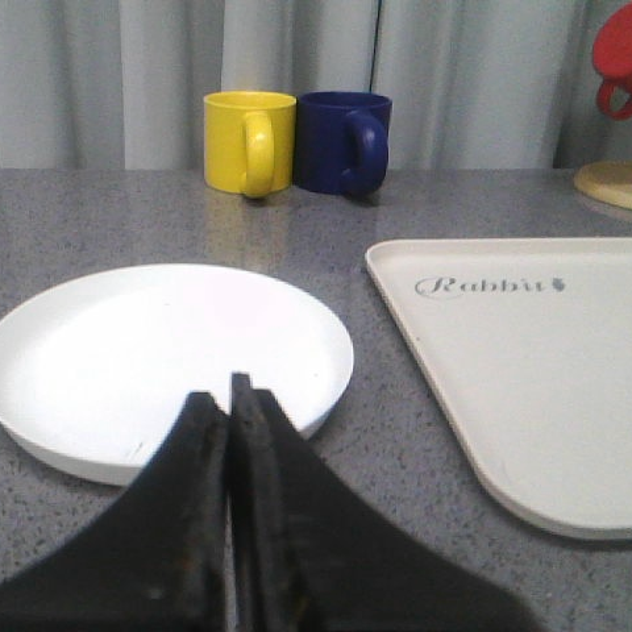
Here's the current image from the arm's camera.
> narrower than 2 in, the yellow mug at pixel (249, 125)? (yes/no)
No
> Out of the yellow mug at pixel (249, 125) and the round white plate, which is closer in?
round white plate
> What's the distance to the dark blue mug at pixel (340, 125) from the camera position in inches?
22.8
